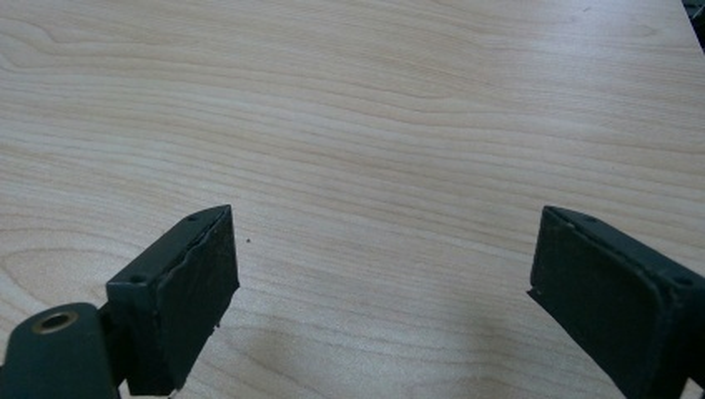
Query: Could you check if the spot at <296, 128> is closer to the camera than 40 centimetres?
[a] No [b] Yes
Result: [b]
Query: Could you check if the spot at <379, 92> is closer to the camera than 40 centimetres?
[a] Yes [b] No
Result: [a]
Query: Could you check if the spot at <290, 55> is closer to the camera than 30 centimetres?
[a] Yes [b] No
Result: [a]
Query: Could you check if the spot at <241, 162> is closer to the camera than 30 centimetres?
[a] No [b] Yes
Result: [b]
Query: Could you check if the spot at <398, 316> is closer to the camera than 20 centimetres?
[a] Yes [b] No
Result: [a]
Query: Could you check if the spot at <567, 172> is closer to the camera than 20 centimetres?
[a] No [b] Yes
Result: [b]
